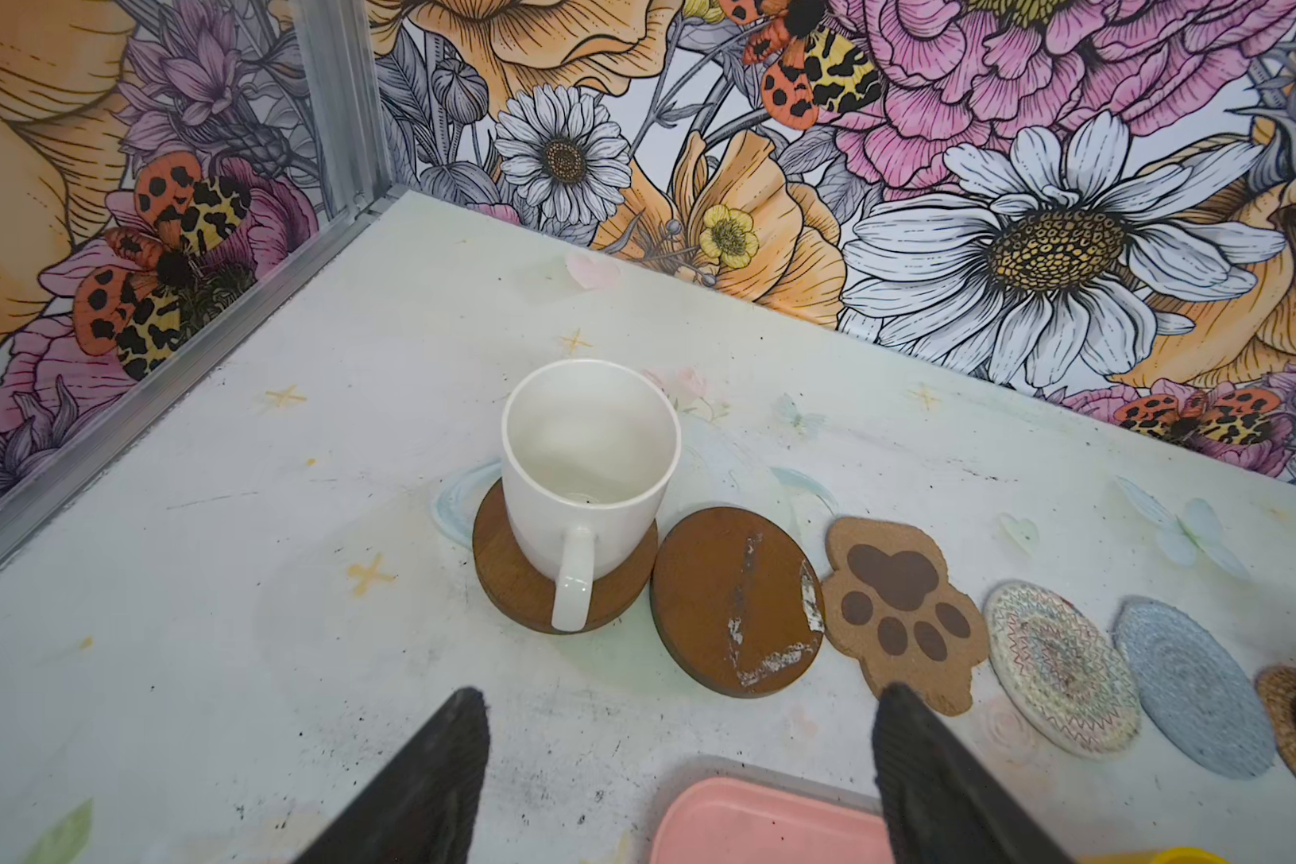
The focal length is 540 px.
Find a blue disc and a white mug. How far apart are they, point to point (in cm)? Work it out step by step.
Blue disc: at (1204, 707), depth: about 36.2 cm
White mug: at (589, 420), depth: about 28.6 cm
Gap across the image: about 44.3 cm
Depth gap = 36.2 - 28.6 = 7.6 cm
Straight-line distance = sqrt(gap across the image^2 + depth gap^2) = sqrt(44.3^2 + 7.6^2) = 44.9 cm
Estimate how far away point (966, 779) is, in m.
0.073
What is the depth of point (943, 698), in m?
0.321
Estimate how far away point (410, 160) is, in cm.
52.8
